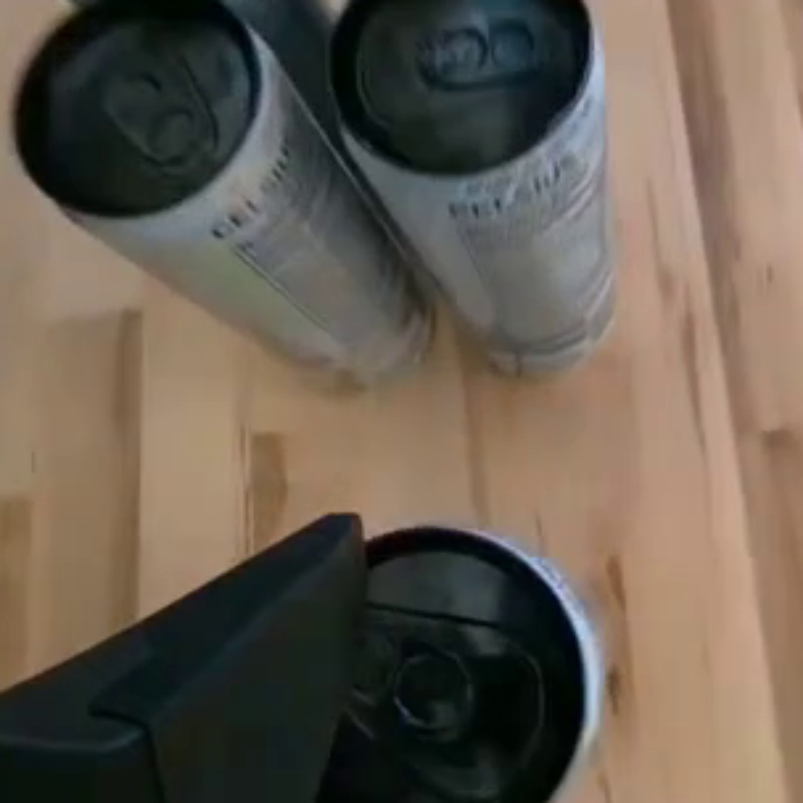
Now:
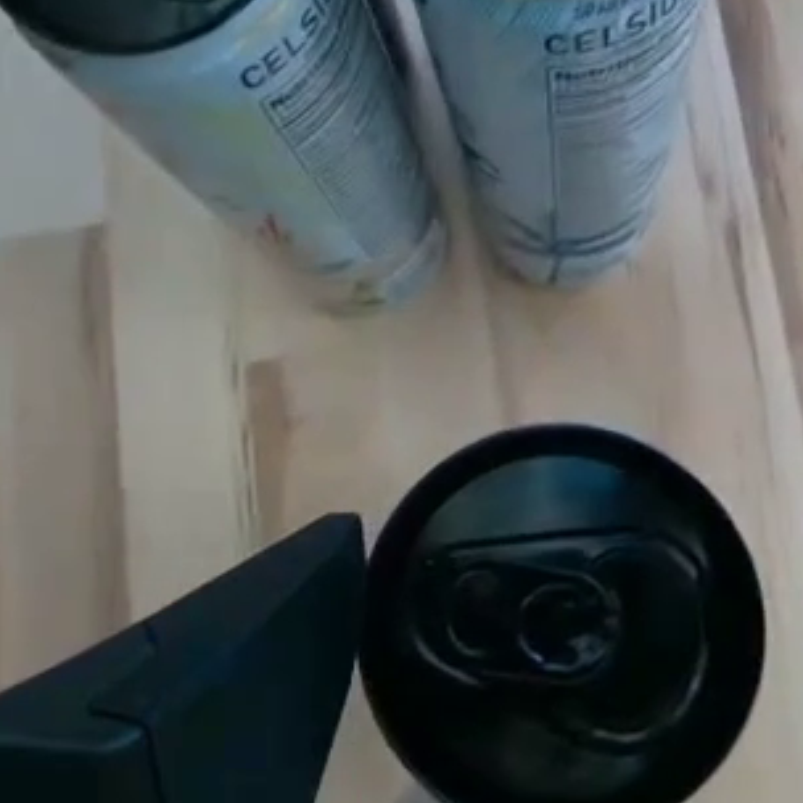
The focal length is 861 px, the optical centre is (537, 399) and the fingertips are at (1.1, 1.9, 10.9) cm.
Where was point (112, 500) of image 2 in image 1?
[130, 551]
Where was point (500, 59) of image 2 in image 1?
[422, 217]
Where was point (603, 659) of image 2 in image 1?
[457, 724]
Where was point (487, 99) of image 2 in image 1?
[422, 242]
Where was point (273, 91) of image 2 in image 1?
[241, 238]
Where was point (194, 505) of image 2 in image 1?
[199, 554]
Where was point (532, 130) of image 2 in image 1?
[463, 266]
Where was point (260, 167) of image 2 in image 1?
[240, 290]
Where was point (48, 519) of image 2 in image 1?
[75, 564]
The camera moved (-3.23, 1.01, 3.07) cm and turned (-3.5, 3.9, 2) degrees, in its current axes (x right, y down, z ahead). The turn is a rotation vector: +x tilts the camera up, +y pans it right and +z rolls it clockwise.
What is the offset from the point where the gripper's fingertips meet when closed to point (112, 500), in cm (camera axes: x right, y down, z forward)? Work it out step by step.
Same point in image 1: (130, 551)
Lens distortion: small
Without the rotation = (130, 551) rotated by (3.5, -3.9, -2) degrees = (65, 517)
Parallax in x = 65 - 112 = -47 px
Pixels from centre = 65 - 537 = -472 px
Depth = (focal length · move right - pixels from centre · move ahead) / parallax = (861 · (-3.23) - (-472) · 3.07) / (-47) = (-2781.03 - (-1449.04)) / (-47) = -1331.99 / (-47) = 28.3 cm
Right of the camera = (x - centre x) · depth / focal length = (112 - 537) · 28.3 / 861 = -14.0 cm
Down from the camera = (y - centre y) · depth / focal length = (500 - 399) · 28.3 / 861 = 3.3 cm
Offset = (right, down, depth) - fingertips = (-14.0, 3.3, 28.3) - (1.1, 1.9, 10.9) = (-15.1, 1.4, 17.4) cm
Between the fingers? no
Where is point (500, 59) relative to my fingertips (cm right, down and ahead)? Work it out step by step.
Same point in image 1: (422, 217)
Lens distortion: small
Without the rotation = (422, 217) rotated by (3.5, -3.9, -2) degrees = (352, 164)
Parallax in x = 352 - 500 = -148 px
Pixels from centre = 352 - 537 = -185 px
Depth = (focal length · move right - pixels from centre · move ahead) / parallax = (861 · (-3.23) - (-185) · 3.07) / (-148) = (-2781.03 - (-567.95)) / (-148) = -2213.08 / (-148) = 15.0 cm
Right of the camera = (x - centre x) · depth / focal length = (500 - 537) · 15.0 / 861 = -0.6 cm
Down from the camera = (y - centre y) · depth / focal length = (59 - 399) · 15.0 / 861 = -5.9 cm
Offset = (right, down, depth) - fingertips = (-0.6, -5.9, 15.0) - (1.1, 1.9, 10.9) = (-1.7, -7.8, 4.1) cm
Between the fingers? no
